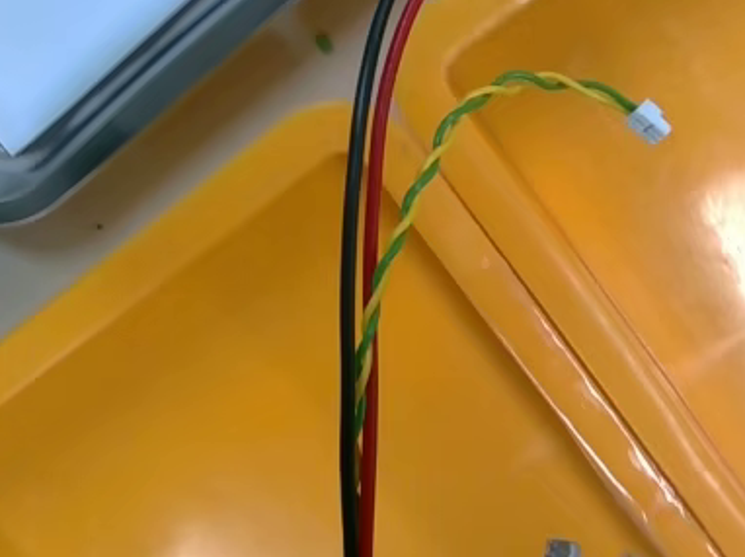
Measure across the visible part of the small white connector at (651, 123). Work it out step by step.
Actual size ≈ 1.5 cm
Edges: (636, 108), (665, 137)
Apparent size = √((665 − 636)² + (137 − 108)²) = 41 px
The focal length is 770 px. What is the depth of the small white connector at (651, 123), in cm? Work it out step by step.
Depth = focal length × actual size ÷ apparent size = 770 × 1.5 ÷ 41 = 28.2 cm
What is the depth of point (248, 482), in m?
0.317
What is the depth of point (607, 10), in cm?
26.9
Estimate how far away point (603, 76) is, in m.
0.275
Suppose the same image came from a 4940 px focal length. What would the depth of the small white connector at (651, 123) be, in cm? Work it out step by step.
Depth = focal length × actual size ÷ apparent size = 4940 × 1.5 ÷ 41 = 180.7 cm
